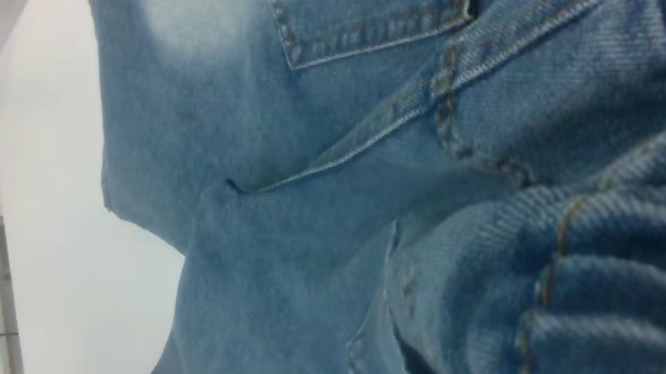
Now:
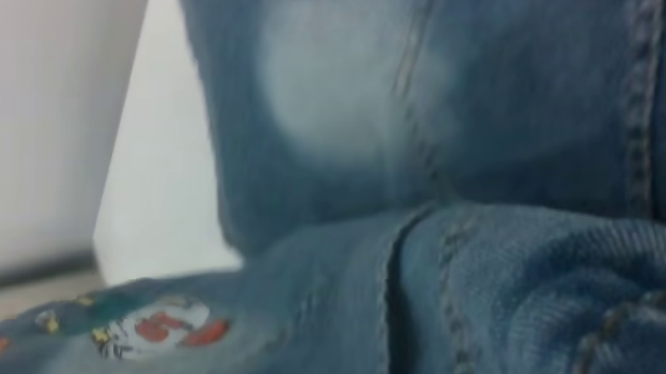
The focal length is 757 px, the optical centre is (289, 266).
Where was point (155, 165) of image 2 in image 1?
[74, 30]
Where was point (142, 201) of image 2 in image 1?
[51, 63]
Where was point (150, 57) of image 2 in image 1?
out of view
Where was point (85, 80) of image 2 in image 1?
out of view
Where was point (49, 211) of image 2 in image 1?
out of view
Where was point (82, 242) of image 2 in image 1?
out of view
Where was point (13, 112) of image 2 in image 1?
out of view
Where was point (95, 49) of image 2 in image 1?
out of view
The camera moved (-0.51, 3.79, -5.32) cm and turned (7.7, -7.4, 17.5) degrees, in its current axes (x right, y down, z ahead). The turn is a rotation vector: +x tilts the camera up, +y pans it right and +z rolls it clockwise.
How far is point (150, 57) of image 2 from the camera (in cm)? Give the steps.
Same point in image 1: out of view, so can't triangulate
Depth by eye ≈ 66.1 cm
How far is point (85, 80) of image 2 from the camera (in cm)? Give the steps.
Same point in image 1: out of view, so can't triangulate
Depth by eye ≈ 76.4 cm
